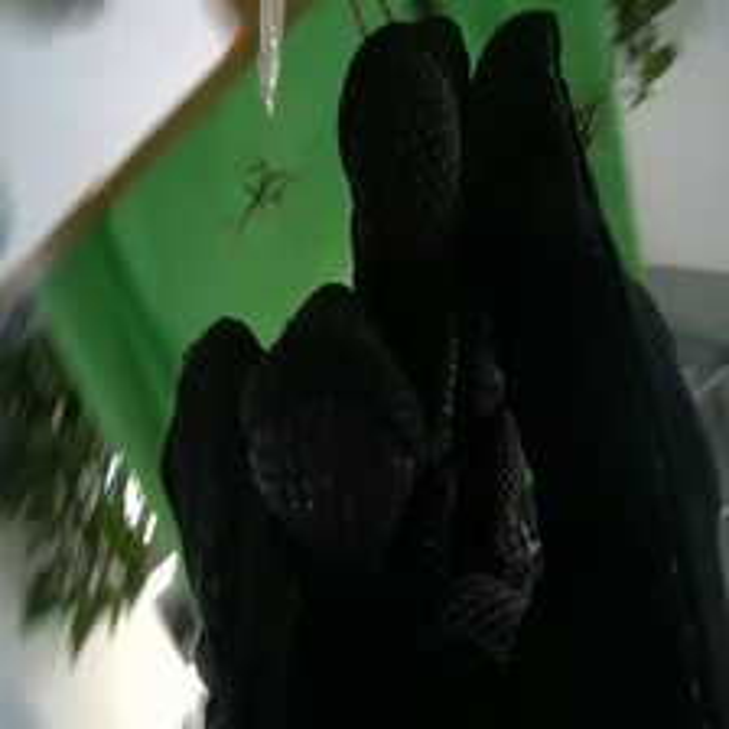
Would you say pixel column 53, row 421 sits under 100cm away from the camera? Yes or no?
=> no
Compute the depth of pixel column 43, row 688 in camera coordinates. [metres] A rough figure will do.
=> approximately 2.33m
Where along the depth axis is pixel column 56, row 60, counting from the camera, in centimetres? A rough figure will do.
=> approximately 21cm
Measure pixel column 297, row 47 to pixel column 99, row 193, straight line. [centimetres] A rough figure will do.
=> approximately 89cm
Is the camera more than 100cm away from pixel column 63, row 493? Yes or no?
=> yes
